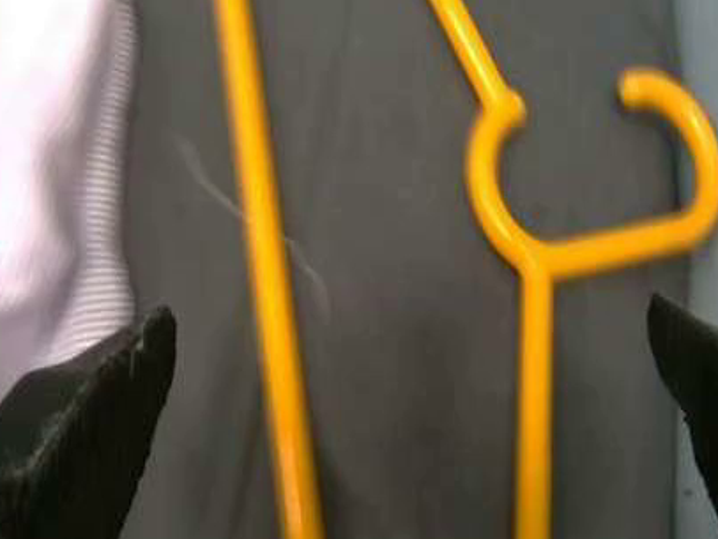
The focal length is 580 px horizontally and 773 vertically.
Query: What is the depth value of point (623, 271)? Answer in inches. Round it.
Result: I'd estimate 10 inches.
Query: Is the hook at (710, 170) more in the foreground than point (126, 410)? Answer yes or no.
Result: no
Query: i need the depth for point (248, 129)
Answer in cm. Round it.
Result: About 23 centimetres.
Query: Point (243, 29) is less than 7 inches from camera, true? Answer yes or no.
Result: no
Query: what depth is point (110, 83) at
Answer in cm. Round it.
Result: 23 centimetres, roughly.
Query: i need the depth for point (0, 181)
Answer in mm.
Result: 208 millimetres, roughly.
